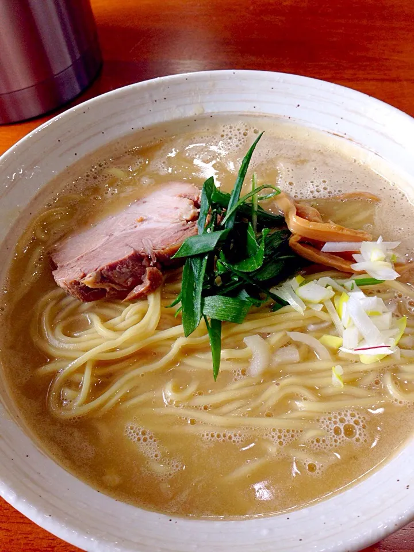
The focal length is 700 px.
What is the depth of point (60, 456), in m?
0.23
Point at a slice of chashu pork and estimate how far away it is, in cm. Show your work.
Pixel: (128, 246)
Edges: (61, 287), (198, 202)
Size in pixels = sqrt((198 - 61)^2 + (287 - 202)^2) = 161 px
True size: about 6.3 cm
Distance from the camera = focal length * true size / size in pixels = 700 * 6.3 / 161 = 27.4 cm
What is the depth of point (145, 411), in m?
0.24
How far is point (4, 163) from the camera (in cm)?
28.0
